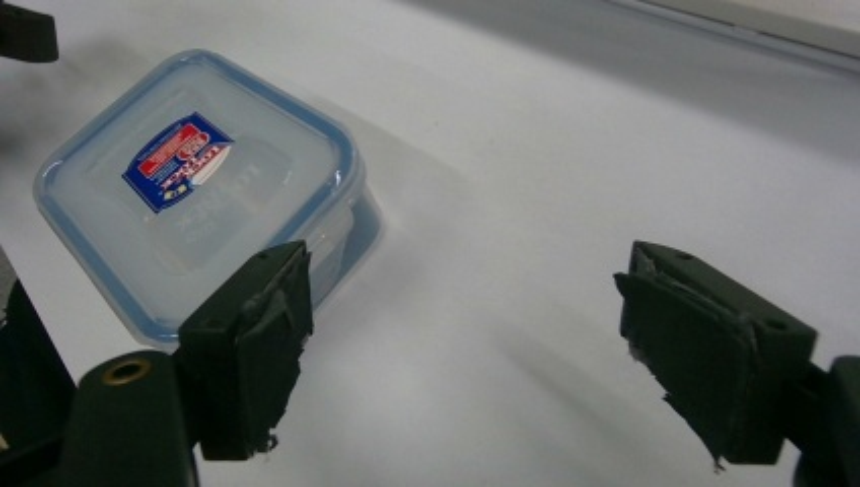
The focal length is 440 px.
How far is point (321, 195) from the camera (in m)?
0.14
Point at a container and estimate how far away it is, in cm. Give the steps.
Pixel: (209, 173)
Endpoints: (99, 287), (325, 118)
Apparent size = sqrt((325 - 99)^2 + (287 - 118)^2) = 282 px
Physical size ≈ 9.4 cm
Distance from the camera = focal length * physical size / apparent size = 440 * 9.4 / 282 = 14.7 cm
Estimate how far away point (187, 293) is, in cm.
13.6
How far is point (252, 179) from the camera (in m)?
0.15
